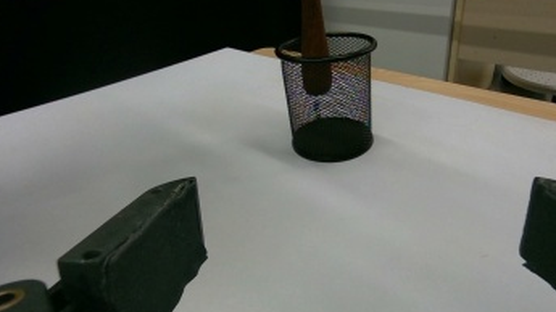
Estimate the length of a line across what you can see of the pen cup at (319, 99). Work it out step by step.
True span ≈ 7.5 cm
Endpoints: (287, 104), (370, 92)
Apparent span = √((370 − 287)² + (104 − 92)²) = 84 px
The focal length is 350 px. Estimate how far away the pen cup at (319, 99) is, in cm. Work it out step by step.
Depth = focal length × true span / apparent span = 350 × 7.5 / 84 = 31.2 cm
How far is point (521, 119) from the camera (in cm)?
37.5
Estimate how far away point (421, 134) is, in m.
0.36
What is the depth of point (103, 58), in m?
0.96
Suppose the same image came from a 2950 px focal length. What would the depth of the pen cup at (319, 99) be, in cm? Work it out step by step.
Depth = focal length × true span / apparent span = 2950 × 7.5 / 84 = 263.4 cm
